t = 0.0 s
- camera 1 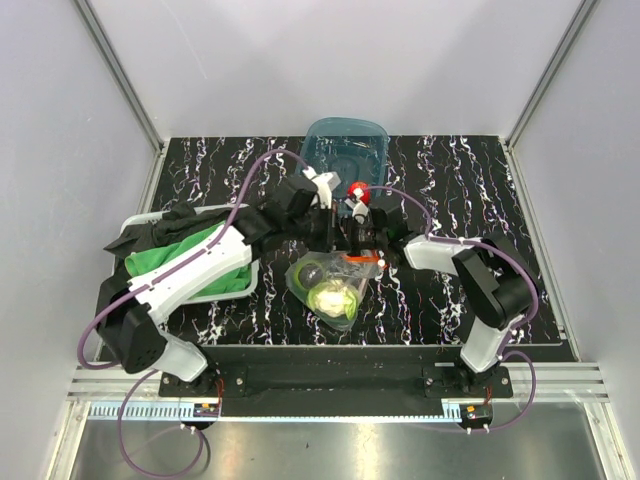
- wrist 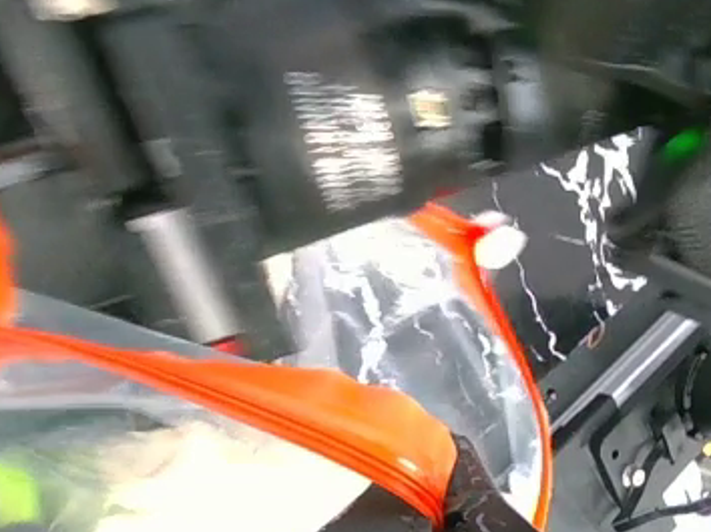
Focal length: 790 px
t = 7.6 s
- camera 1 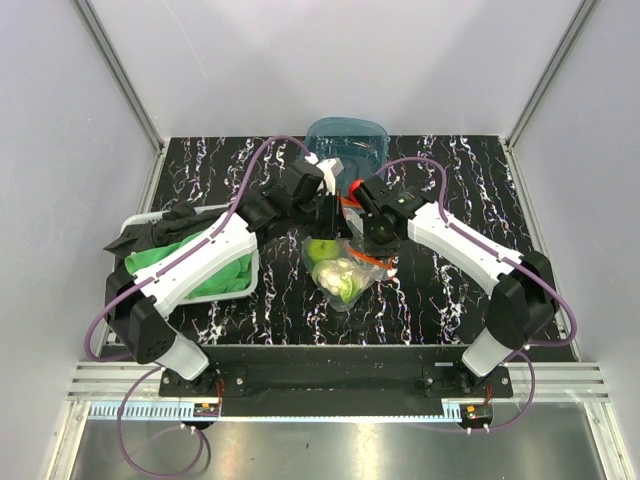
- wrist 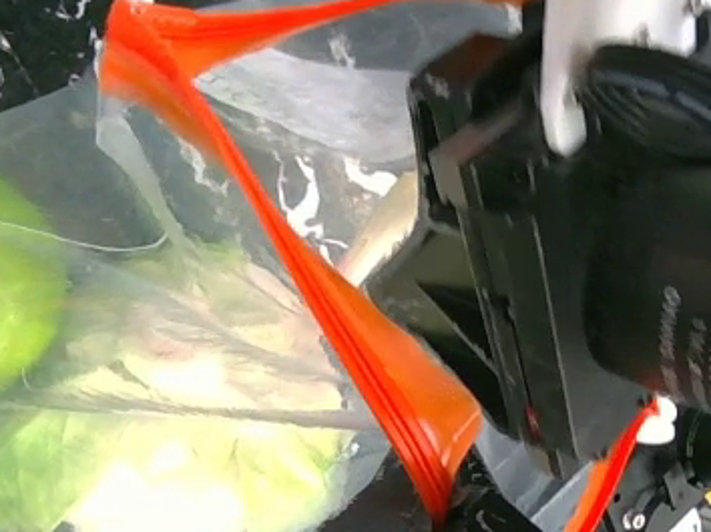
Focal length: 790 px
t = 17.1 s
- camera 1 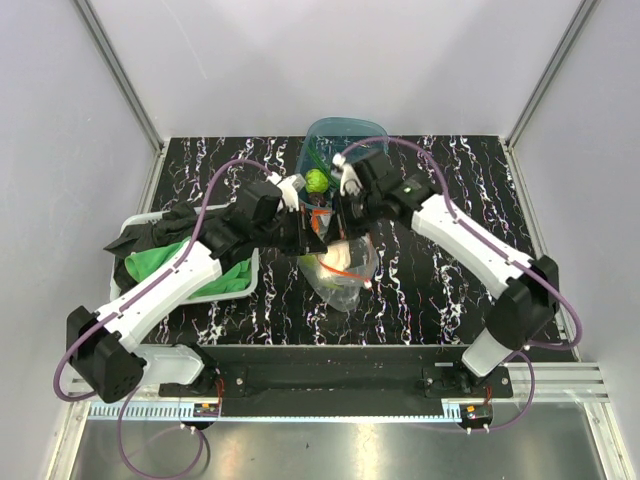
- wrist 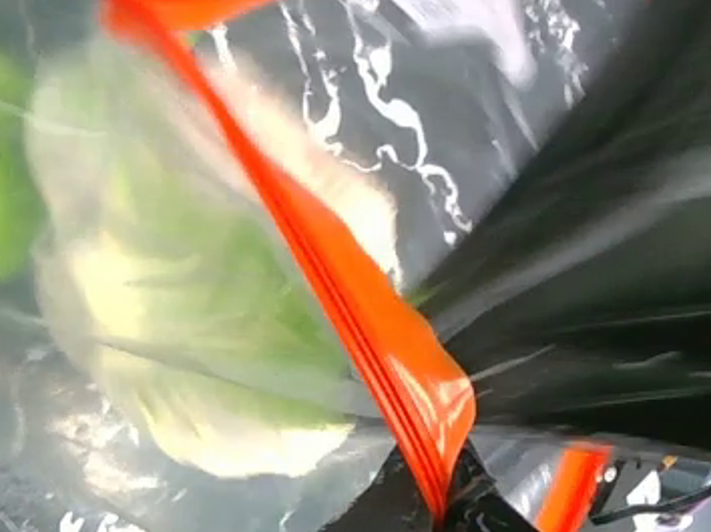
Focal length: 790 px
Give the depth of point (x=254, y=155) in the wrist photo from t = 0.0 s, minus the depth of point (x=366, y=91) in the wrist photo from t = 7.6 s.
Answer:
-236 mm.
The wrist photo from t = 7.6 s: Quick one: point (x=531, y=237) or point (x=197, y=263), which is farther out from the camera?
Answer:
Point (x=197, y=263).
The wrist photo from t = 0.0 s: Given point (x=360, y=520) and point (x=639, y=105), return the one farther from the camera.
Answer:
Point (x=639, y=105).
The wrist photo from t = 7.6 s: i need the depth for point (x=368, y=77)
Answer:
383 mm.
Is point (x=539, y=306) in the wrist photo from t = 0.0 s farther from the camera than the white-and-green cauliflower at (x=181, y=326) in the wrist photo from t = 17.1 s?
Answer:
Yes.
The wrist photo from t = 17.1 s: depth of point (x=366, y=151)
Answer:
395 mm.
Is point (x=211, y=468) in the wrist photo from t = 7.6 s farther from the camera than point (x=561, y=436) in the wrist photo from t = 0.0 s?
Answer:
No.
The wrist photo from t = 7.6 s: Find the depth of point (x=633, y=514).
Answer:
475 mm.
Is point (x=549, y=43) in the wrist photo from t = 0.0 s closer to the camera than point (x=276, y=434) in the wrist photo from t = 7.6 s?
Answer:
Yes.
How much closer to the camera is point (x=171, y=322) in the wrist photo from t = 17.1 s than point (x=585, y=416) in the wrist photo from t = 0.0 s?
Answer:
109 mm.
